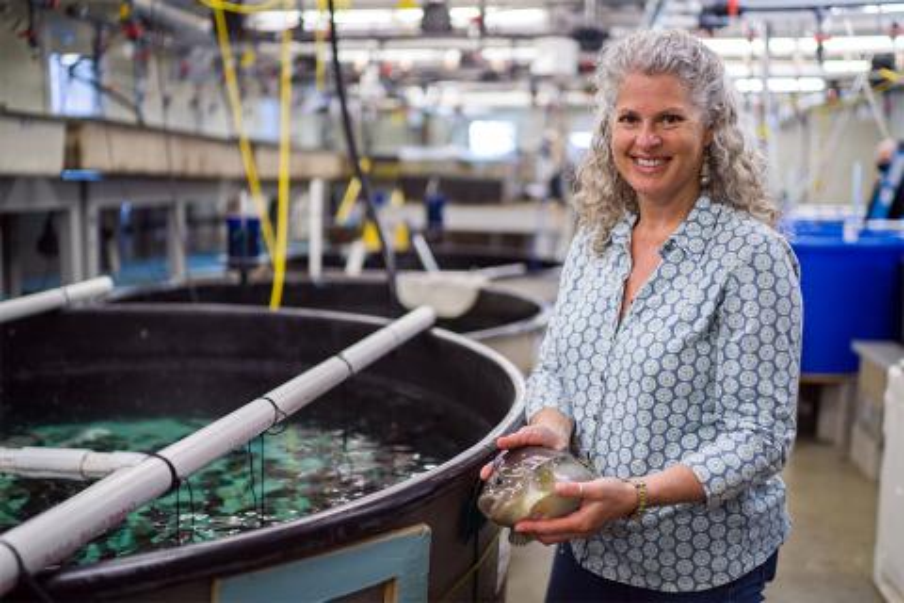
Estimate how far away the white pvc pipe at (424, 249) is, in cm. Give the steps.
Opposite edges: (414, 232), (433, 272)
Actual size ≈ 30.7 cm
Size in the image = √((433 - 414)² + (272 - 232)²) = 44 px
Focal length ≈ 910 px
Depth = focal length · actual size / size in the image = 910 · 30.7 / 44 = 634.9 cm
